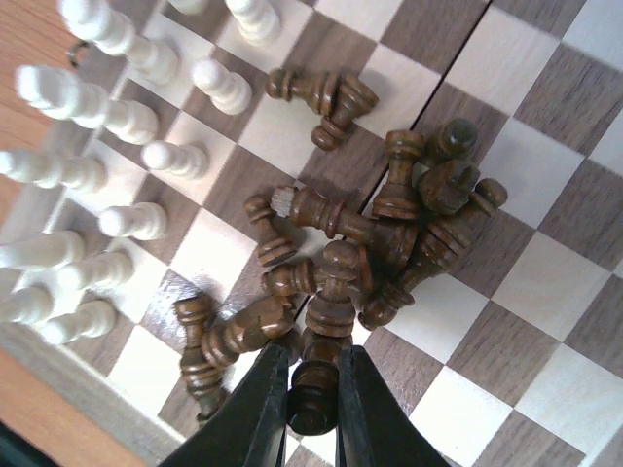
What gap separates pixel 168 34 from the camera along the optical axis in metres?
0.162

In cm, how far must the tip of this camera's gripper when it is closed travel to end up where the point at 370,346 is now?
6.1

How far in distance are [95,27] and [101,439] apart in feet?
0.662

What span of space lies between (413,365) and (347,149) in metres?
0.089

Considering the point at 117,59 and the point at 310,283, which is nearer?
the point at 310,283

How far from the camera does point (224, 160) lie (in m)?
0.160

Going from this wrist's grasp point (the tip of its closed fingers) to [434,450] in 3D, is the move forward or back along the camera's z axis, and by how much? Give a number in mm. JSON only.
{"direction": "back", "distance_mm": 44}

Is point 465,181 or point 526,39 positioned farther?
point 526,39

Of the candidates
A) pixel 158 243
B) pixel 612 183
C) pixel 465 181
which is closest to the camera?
pixel 465 181

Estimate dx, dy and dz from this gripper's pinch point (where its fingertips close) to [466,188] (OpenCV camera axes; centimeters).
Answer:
(4.3, -4.5, 1.2)

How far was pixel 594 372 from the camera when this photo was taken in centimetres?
13.8

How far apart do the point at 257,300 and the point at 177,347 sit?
1.71 inches

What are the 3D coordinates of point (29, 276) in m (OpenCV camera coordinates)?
(-0.134, 0.022, 0.180)

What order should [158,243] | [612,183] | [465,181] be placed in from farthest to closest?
[158,243]
[612,183]
[465,181]

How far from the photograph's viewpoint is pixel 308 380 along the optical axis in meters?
0.088

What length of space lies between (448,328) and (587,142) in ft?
0.275

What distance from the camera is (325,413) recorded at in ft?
0.272

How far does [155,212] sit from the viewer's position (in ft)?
0.522

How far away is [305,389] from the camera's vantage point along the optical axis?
8.5 centimetres

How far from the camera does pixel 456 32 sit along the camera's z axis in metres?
0.141

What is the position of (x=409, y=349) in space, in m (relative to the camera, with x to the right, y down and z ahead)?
(0.038, 0.046, 0.149)

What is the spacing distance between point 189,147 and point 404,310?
0.108m

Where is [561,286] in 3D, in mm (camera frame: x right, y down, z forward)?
(92, 20, 138)

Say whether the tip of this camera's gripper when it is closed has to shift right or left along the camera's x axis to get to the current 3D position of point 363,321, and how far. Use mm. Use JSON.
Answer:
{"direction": "right", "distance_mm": 18}

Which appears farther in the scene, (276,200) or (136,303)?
(136,303)

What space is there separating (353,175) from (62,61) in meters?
0.171

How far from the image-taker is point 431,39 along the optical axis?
0.142 m
